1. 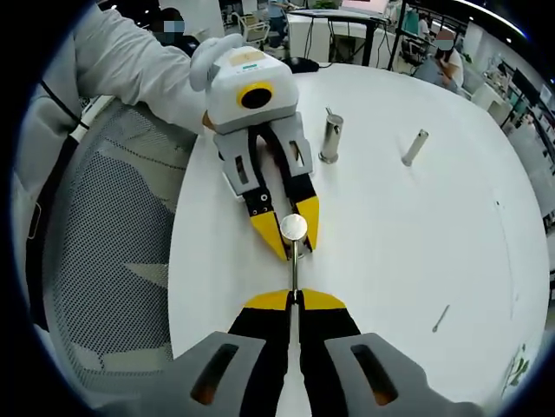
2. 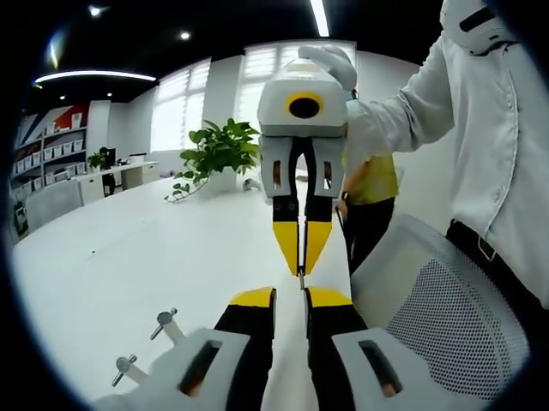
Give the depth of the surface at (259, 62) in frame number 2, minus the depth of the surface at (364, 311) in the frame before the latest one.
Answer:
191.0 centimeters
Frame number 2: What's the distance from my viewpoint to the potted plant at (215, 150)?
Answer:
~70.8 centimeters
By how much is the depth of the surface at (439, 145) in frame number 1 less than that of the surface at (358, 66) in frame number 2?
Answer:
150.1 centimeters
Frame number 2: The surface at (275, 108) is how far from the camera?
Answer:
~11.8 centimeters
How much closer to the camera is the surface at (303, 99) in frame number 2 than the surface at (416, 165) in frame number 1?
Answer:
11.5 centimeters
